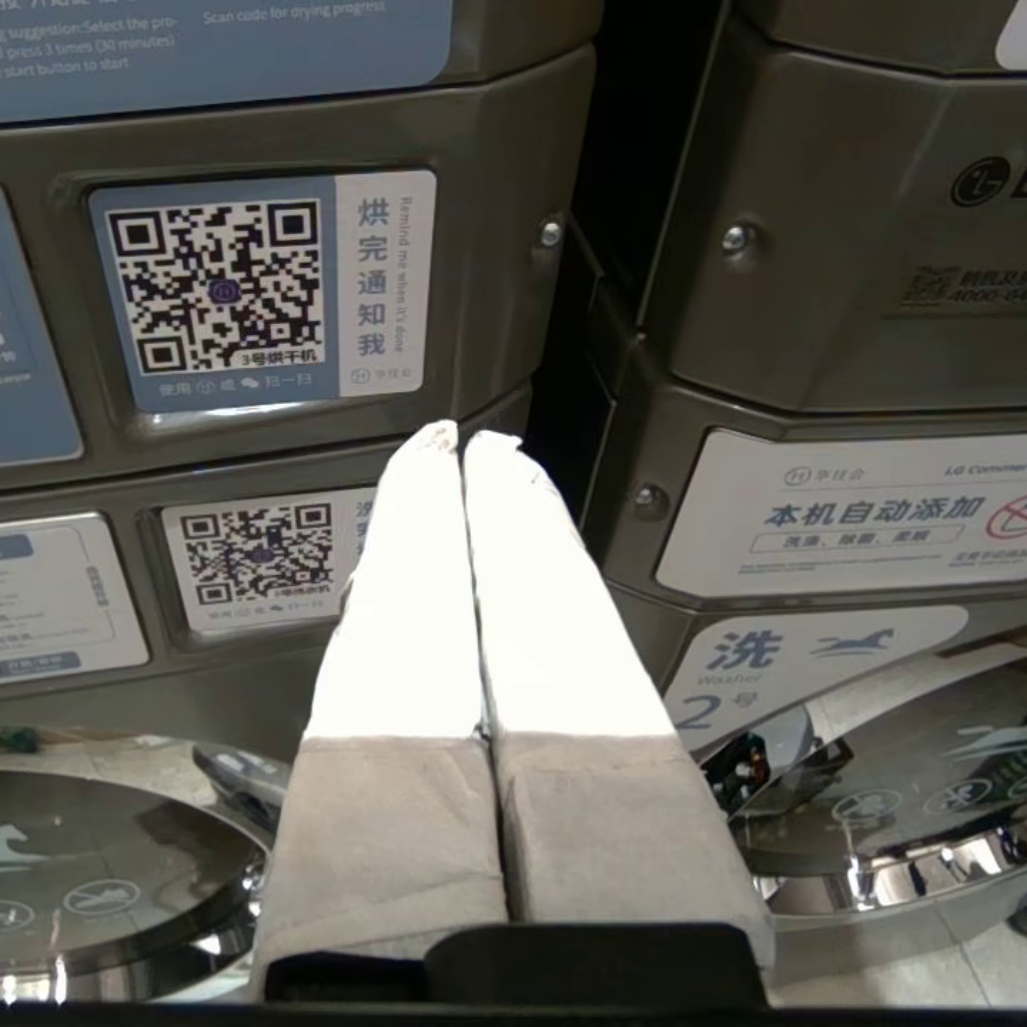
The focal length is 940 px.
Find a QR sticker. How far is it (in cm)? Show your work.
Pixel: (218, 261)
Endpoints: (122, 293), (323, 280)
Size in the image = √((323 - 122)² + (293 - 280)²) = 201 px
True size ≈ 6.2 cm
Distance = focal length · true size / size in the image = 940 · 6.2 / 201 = 29.0 cm
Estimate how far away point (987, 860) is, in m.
0.86
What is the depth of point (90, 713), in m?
0.46
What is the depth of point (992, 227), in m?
0.30
